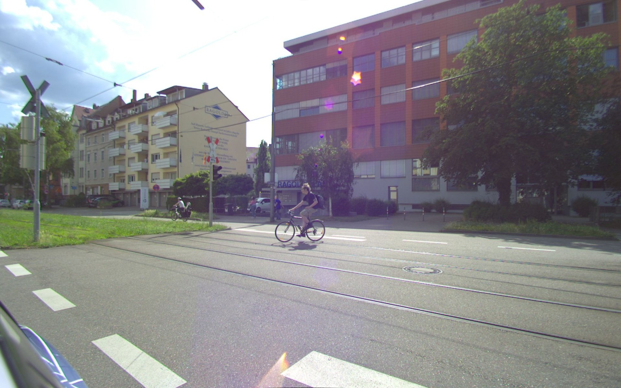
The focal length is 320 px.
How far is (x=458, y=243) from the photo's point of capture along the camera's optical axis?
11042mm

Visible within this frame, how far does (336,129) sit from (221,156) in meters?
19.6

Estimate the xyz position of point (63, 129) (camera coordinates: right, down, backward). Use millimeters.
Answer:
(-37618, -9626, -50091)

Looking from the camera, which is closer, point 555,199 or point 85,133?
point 555,199

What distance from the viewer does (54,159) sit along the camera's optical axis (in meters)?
48.2

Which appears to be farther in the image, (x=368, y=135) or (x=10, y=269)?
(x=368, y=135)

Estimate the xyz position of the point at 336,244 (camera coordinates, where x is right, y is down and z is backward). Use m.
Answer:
(1.01, 1.65, -10.59)

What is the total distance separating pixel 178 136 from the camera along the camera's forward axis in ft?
147

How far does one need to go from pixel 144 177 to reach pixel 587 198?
5614cm

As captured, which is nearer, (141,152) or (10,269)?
(10,269)

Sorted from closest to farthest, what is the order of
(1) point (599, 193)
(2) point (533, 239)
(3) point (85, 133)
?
(2) point (533, 239)
(1) point (599, 193)
(3) point (85, 133)

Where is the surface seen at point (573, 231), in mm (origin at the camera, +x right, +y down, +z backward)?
(11673, 1618, -14059)

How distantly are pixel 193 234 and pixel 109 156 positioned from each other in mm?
51722

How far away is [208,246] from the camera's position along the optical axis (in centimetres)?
1007

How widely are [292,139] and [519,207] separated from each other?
97.3ft

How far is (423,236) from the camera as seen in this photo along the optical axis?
45.0 ft

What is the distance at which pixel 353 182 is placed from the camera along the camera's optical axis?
22508mm

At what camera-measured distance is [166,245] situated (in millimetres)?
10243

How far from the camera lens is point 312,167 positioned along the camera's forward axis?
23.8 metres

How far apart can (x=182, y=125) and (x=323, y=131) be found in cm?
1977

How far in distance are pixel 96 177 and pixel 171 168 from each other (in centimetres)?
2694

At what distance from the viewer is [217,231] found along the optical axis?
1465 cm

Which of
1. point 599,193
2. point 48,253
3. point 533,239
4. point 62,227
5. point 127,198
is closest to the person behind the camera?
point 48,253
